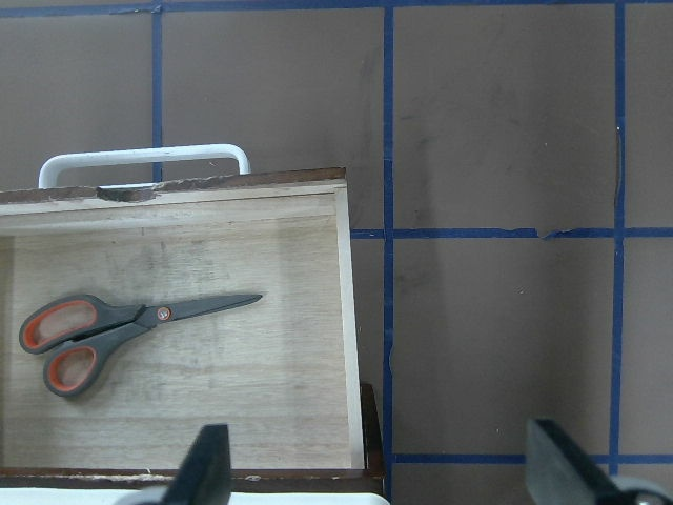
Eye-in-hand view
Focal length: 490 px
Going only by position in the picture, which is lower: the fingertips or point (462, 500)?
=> point (462, 500)
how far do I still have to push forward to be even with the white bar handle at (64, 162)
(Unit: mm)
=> 230 millimetres
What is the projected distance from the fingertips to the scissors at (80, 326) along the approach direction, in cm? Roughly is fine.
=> 23 centimetres
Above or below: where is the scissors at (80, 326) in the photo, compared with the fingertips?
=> above
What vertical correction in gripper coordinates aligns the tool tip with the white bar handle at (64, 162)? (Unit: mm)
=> up: 106 millimetres
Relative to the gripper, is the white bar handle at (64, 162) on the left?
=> yes
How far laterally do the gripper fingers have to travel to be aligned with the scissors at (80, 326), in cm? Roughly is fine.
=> left: 22 centimetres
